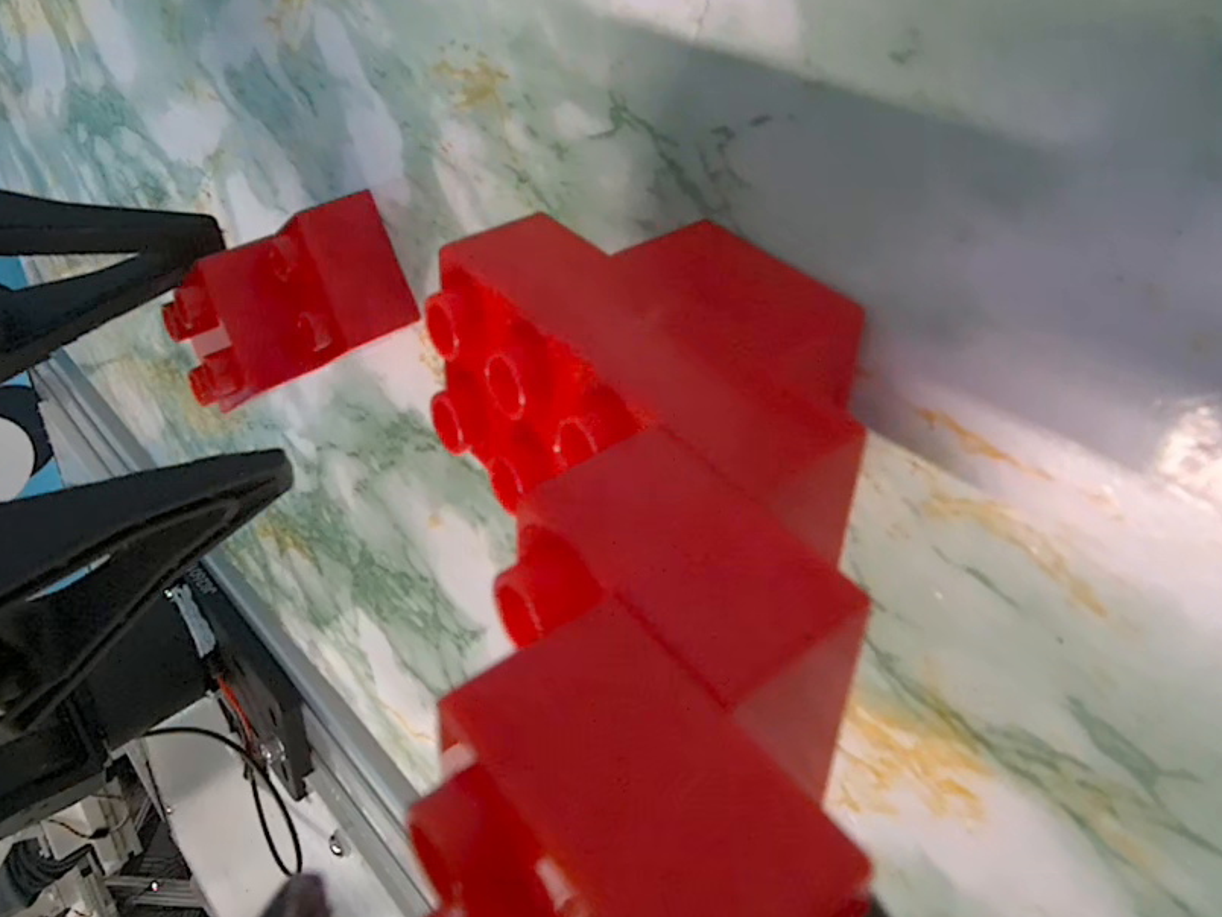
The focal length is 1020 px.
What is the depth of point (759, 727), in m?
0.09
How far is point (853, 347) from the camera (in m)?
0.14
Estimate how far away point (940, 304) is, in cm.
12.6
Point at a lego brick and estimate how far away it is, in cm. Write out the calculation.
Location: (633, 526)
Opposite edges: (523, 502), (853, 675)
Apparent span = sqrt((853 - 523)^2 + (675 - 502)^2) = 373 px
True span: about 3.4 cm
Distance from the camera = focal length * true span / apparent span = 1020 * 3.4 / 373 = 9.3 cm
